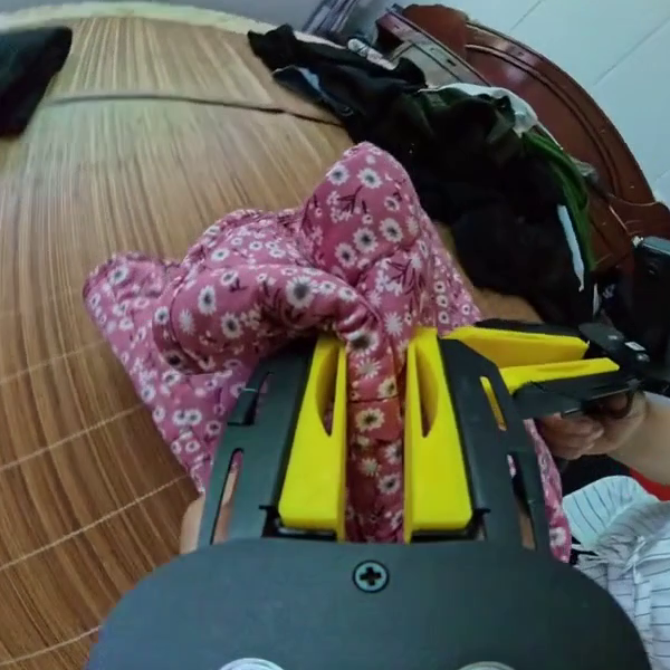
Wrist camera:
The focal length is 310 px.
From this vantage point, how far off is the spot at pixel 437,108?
68.9 centimeters.
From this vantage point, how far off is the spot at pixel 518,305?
71.3 centimeters.
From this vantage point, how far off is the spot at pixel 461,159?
67.2 centimeters.
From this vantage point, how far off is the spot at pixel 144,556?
18.9 centimeters.
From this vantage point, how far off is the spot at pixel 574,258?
78.6 centimeters.
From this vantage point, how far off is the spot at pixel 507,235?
67.3 centimeters.
